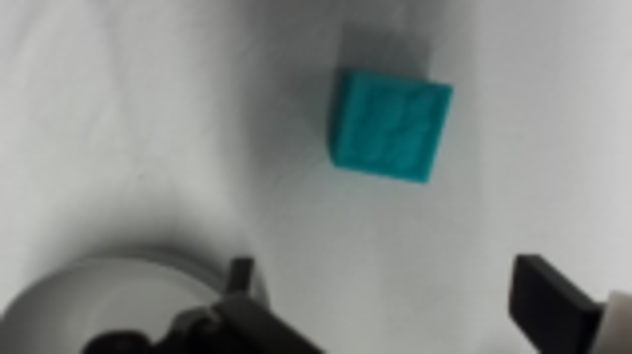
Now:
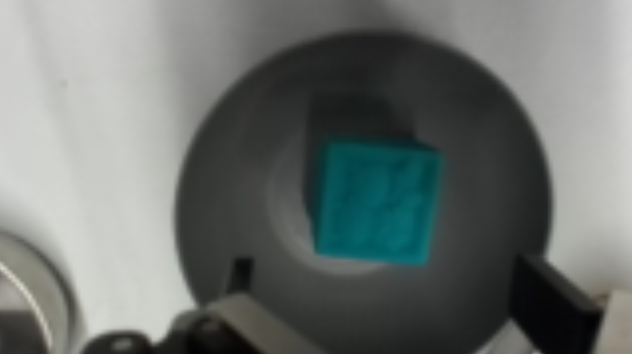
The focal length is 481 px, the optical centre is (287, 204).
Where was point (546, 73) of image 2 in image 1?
[308, 253]
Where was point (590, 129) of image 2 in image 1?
[345, 294]
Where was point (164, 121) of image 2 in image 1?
[7, 272]
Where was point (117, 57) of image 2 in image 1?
out of view
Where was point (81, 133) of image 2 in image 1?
out of view
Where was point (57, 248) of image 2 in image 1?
out of view
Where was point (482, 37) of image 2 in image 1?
[256, 225]
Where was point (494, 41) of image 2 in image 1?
[266, 228]
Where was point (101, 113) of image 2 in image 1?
out of view
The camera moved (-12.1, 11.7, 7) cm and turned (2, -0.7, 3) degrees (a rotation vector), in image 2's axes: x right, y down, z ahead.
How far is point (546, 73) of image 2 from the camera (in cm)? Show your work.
Same point in image 1: (308, 253)
Lens distortion: small
With the camera's turn undone = (308, 253) rotated by (-2, 0.7, -3) degrees = (317, 269)
Disparity in x = 317 − 546 = -229 px
Pixels from centre = 317 − 287 = 30 px
Depth = (focal length × move right − pixels from centre × move ahead) ÷ disparity = (481 × (-12.1) − 30 × 7) ÷ (-229) = (-5820.1 − 210) ÷ (-229) = -6030.1 ÷ (-229) = 26.3 cm
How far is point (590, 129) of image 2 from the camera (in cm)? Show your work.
Same point in image 1: (345, 294)
Lens distortion: small
With the camera's turn undone = (345, 294) rotated by (-2, 0.7, -3) degrees = (357, 308)
Disparity in x = 357 − 590 = -233 px
Pixels from centre = 357 − 287 = 70 px
Depth = (focal length × move right − pixels from centre × move ahead) ÷ disparity = (481 × (-12.1) − 70 × 7) ÷ (-233) = (-5820.1 − 490) ÷ (-233) = -6310.1 ÷ (-233) = 27.1 cm
